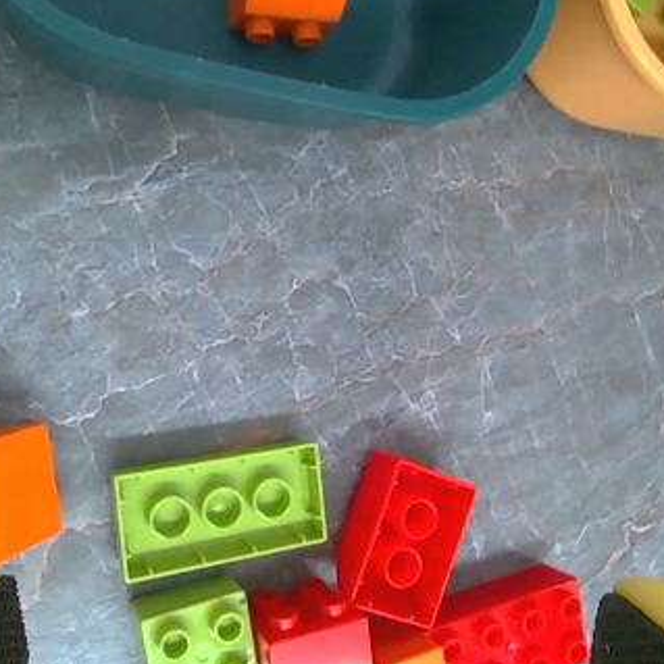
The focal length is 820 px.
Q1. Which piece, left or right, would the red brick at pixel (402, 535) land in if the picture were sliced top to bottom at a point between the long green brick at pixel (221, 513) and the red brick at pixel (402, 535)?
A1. Right.

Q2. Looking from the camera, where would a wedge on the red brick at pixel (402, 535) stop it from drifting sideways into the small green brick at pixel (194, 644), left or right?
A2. Left.

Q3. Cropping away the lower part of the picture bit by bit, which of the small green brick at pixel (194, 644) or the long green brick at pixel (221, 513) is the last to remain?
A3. The long green brick.

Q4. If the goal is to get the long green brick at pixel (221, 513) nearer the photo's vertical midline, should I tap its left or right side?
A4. Left.

